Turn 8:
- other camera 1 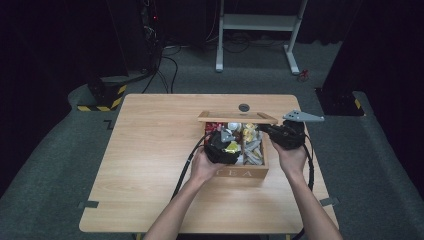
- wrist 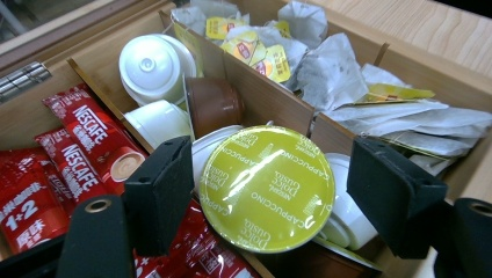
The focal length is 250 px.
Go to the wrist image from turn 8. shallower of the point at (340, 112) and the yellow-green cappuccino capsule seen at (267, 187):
the yellow-green cappuccino capsule seen at (267, 187)
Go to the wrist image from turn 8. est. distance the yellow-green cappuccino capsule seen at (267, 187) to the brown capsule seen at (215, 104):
0.070 metres
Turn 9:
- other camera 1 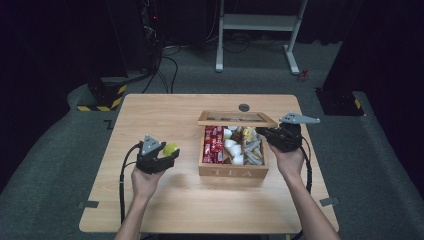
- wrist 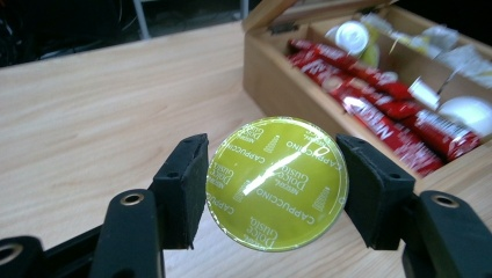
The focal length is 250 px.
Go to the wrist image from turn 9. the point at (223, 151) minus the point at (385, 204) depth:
0.027 metres
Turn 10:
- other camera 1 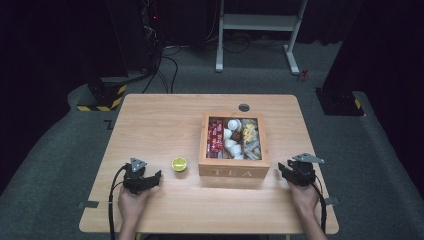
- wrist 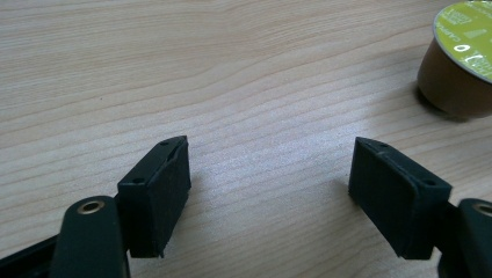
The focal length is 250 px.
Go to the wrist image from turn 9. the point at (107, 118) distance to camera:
0.283 metres
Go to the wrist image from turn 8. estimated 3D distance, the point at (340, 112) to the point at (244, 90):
0.059 metres
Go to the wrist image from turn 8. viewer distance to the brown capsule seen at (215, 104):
0.148 metres
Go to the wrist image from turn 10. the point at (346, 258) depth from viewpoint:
0.094 metres
